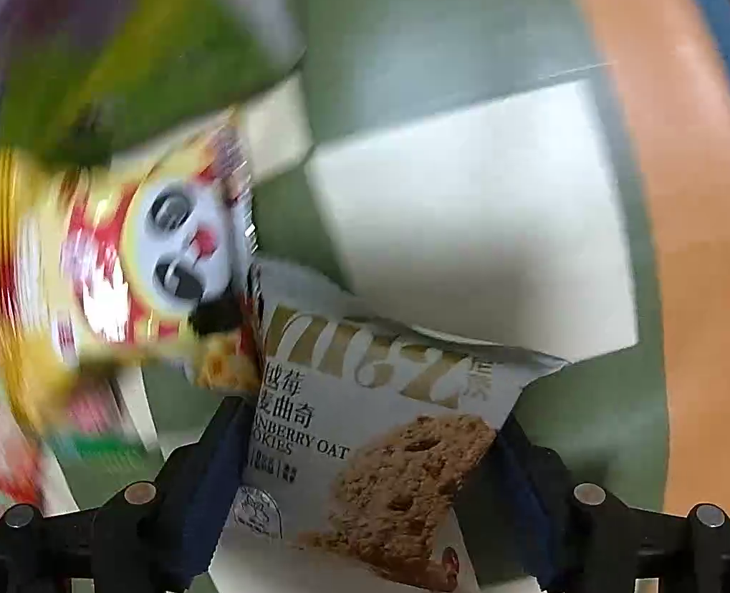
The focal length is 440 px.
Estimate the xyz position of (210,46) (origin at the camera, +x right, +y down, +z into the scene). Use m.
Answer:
(-0.040, -0.065, 0.099)

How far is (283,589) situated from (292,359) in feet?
0.33

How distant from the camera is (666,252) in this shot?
0.10m

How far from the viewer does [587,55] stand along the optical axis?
4.00 inches

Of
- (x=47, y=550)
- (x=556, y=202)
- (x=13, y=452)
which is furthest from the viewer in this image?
(x=13, y=452)

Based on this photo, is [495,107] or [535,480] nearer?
[535,480]

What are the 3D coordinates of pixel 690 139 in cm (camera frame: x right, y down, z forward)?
(9.3, -4.5, 9.7)

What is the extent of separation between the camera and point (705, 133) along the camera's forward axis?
0.10 meters

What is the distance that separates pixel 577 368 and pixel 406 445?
2.16 inches

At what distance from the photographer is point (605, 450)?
11.1 centimetres

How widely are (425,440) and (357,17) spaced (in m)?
0.12

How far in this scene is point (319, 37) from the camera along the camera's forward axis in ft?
0.40

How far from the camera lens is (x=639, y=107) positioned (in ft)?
0.33

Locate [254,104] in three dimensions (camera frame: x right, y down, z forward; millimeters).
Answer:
(-35, -60, 128)

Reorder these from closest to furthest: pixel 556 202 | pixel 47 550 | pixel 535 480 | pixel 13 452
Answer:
pixel 47 550
pixel 535 480
pixel 556 202
pixel 13 452

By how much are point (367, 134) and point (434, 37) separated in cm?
3.5

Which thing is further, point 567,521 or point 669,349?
point 669,349

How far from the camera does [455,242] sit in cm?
11.8

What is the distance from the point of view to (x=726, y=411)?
101 millimetres

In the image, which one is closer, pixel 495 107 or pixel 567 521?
pixel 567 521

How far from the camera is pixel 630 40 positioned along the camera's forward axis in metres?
0.10

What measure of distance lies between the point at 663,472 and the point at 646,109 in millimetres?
107
